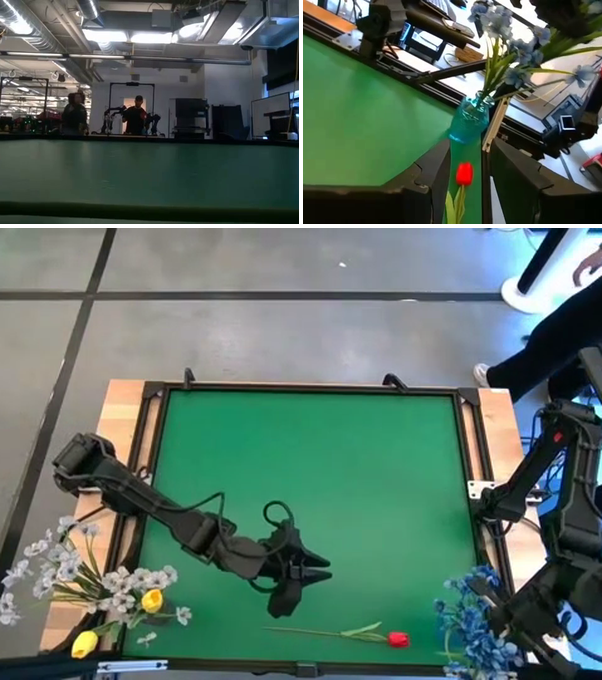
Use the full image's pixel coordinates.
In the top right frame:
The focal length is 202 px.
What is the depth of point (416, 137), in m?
0.431
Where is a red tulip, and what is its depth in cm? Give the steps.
Position in the image: (464, 174)
Edges: (464, 184), (465, 162)
Size in the image = sqrt((465 - 464)^2 + (184 - 162)^2) = 22 px
Physical size: about 4.2 cm
Depth = focal length * physical size / size in the image = 202 * 4.2 / 22 = 38.6 cm
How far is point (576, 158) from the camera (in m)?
2.799
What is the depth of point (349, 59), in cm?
50.6
